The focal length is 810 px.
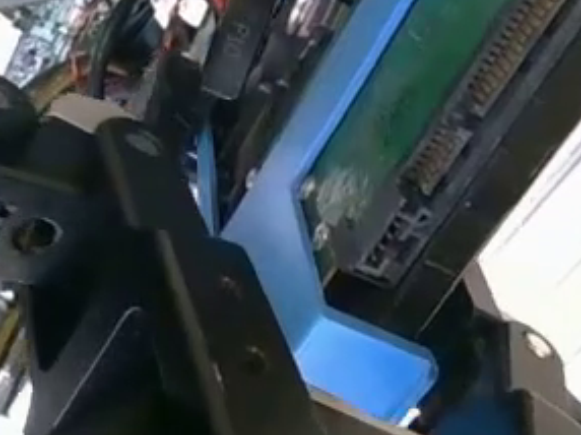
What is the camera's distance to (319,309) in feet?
0.391

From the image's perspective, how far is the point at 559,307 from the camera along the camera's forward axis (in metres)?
0.432

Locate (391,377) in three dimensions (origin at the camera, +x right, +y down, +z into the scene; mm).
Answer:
(15, 25, 126)

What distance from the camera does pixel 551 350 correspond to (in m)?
0.126

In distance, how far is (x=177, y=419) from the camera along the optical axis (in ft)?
0.262

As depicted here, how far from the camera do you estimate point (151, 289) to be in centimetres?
9.2

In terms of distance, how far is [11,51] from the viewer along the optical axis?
34.0 cm

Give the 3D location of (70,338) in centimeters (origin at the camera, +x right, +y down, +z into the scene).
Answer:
(-2.9, 1.6, 10.6)

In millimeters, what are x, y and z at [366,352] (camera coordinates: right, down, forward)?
(11, 20, 122)

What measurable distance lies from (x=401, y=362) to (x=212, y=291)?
45 mm

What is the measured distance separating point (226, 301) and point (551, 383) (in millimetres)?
54

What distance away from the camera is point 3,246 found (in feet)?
0.346

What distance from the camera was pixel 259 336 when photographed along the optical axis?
0.088 meters

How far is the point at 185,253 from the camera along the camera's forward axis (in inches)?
3.75
